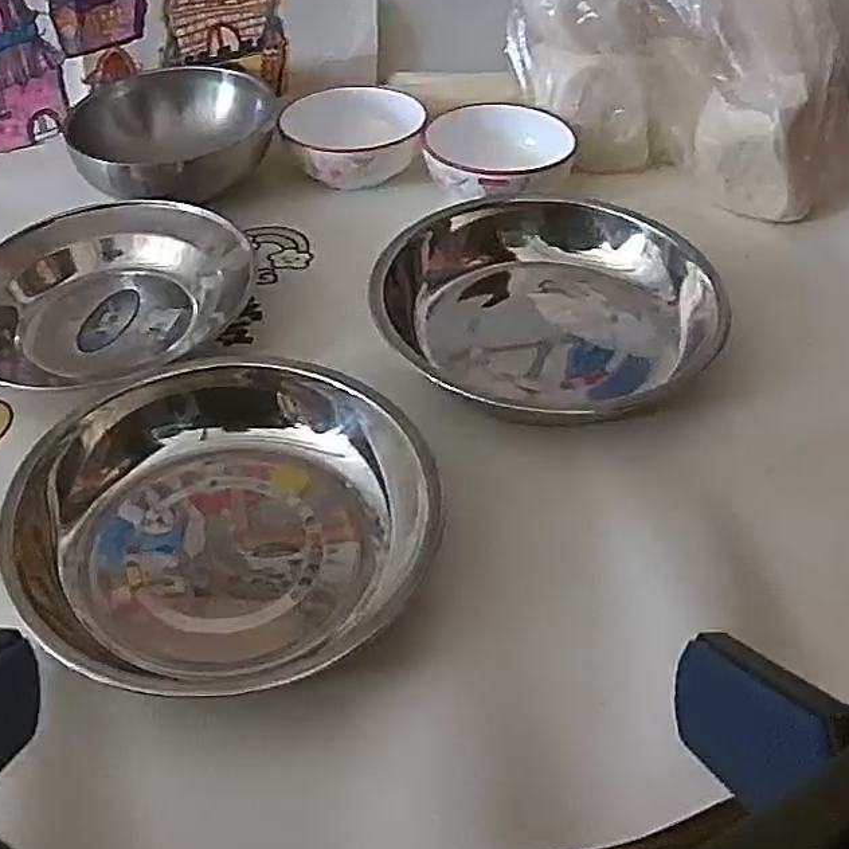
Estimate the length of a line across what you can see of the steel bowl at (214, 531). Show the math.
Physical size ≈ 16.4 cm
Edge pixels: (23, 618), (422, 441)
Apparent size = √((422 - 23)² + (618 - 441)²) = 436 px
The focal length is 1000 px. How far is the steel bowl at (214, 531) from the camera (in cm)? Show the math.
Depth = focal length × physical size / apparent size = 1000 × 16.4 / 436 = 37.6 cm
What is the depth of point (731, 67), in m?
0.503
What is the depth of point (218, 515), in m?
0.394
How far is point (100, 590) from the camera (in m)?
0.368
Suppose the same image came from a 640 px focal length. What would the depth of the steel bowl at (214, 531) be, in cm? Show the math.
Depth = focal length × physical size / apparent size = 640 × 16.4 / 436 = 24.1 cm
